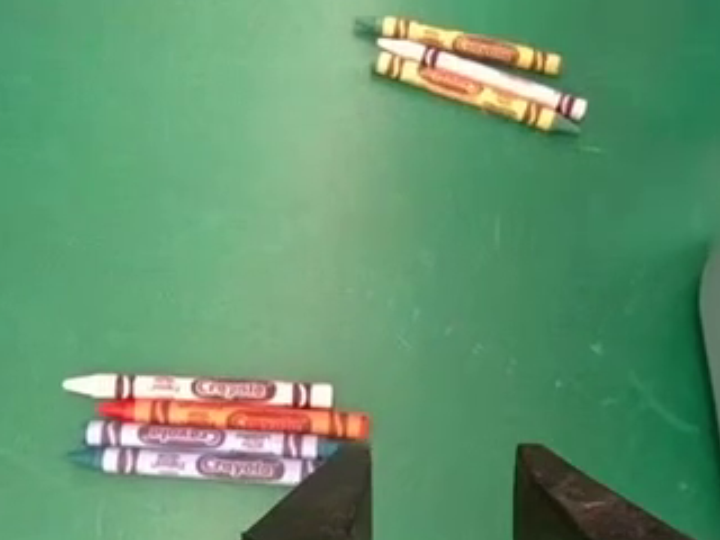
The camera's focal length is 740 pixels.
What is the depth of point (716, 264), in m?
0.26
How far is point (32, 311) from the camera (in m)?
0.27
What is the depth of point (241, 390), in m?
0.25
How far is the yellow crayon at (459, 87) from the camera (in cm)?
31.5
